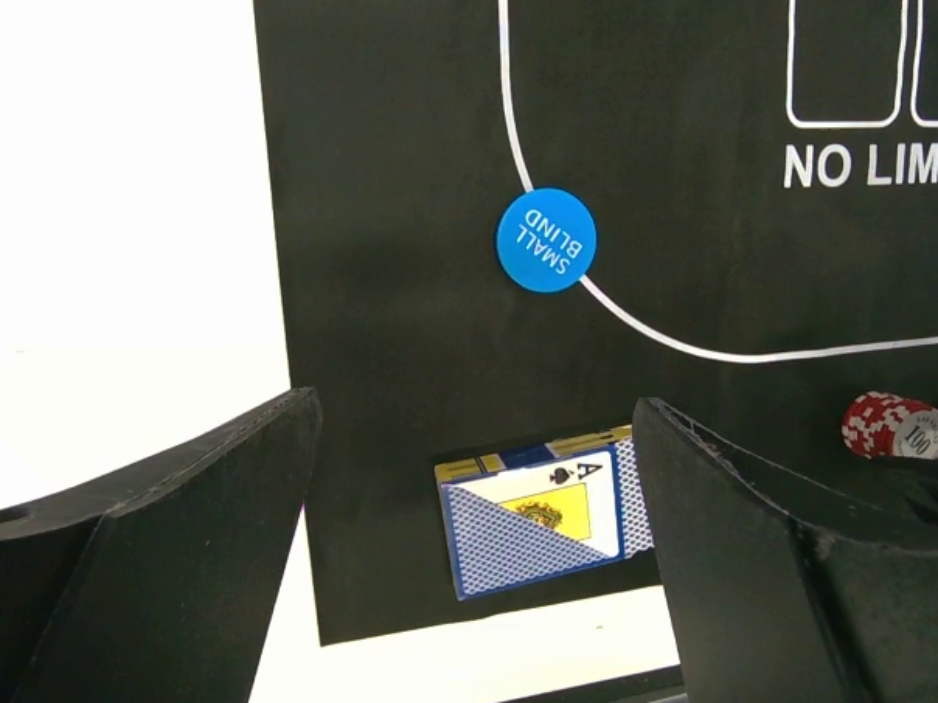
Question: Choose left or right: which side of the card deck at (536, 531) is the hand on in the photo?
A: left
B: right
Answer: A

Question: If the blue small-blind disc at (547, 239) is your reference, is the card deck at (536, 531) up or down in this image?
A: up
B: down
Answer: B

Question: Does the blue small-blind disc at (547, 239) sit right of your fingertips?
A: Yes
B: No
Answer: A

